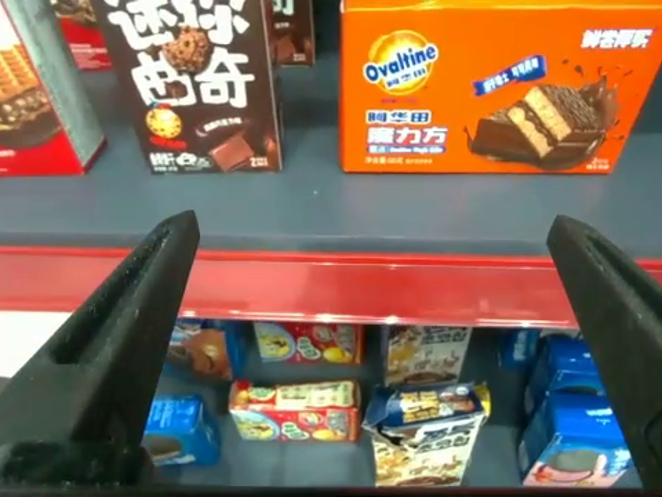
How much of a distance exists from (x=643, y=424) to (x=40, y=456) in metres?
0.104

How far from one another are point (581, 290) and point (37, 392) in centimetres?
11.3

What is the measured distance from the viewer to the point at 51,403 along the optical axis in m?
0.070

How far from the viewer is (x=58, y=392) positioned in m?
0.071

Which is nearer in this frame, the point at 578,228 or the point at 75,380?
the point at 75,380

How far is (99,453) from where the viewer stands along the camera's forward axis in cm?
6.9

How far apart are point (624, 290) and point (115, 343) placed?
10.2 centimetres

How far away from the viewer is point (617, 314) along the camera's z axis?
9.4 centimetres

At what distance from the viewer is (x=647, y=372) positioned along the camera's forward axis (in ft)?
0.279

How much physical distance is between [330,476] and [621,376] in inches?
19.29

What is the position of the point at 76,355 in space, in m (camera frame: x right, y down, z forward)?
(-0.045, 0.019, 0.081)

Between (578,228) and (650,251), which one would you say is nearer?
(578,228)

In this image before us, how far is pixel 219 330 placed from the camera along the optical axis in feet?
1.735

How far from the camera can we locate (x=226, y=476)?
0.522 meters

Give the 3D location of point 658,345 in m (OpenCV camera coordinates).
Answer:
(0.061, 0.018, 0.083)

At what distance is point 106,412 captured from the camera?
0.076m

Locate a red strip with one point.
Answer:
(366, 282)
